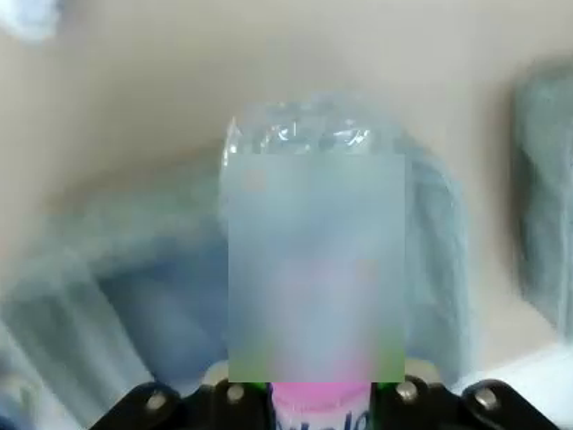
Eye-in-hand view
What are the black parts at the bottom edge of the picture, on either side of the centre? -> gripper fingers
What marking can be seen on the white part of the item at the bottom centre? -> dark lettering
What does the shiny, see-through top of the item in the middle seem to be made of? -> clear plastic
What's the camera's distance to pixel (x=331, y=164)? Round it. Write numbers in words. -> Four inches.
